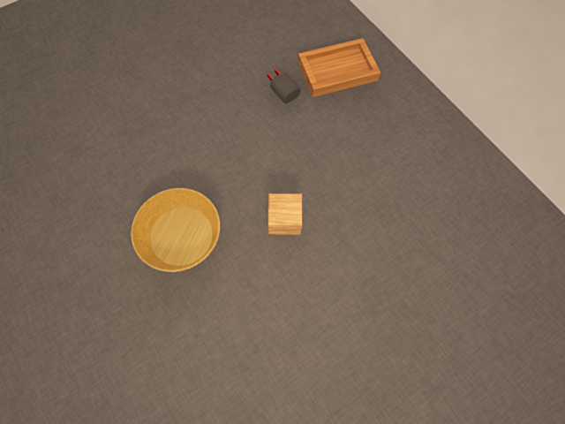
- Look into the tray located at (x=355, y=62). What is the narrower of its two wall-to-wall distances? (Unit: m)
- 0.048 m
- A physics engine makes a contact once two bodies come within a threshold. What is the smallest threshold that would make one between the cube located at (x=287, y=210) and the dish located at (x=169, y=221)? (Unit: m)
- 0.053 m
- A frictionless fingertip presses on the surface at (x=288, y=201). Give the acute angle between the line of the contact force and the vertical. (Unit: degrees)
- 0°
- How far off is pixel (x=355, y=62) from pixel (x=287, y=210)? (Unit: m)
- 0.256 m
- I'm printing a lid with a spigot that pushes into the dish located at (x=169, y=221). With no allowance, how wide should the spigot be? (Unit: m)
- 0.093 m
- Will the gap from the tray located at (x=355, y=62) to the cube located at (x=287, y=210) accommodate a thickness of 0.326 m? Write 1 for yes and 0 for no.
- 0
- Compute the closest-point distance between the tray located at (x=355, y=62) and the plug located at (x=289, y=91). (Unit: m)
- 0.016 m
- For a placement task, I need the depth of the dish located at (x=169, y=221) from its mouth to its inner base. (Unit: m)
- 0.027 m
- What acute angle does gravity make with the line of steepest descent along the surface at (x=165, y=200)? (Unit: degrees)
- 22°
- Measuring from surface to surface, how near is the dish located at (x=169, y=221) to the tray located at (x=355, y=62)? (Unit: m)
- 0.209 m
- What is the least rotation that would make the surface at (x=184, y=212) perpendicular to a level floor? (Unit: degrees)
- 89°
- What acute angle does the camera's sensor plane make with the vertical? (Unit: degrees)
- 69°
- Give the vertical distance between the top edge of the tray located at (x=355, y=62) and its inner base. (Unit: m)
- 0.008 m
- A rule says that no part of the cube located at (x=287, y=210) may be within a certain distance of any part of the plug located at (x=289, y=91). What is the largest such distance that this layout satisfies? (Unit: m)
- 0.145 m
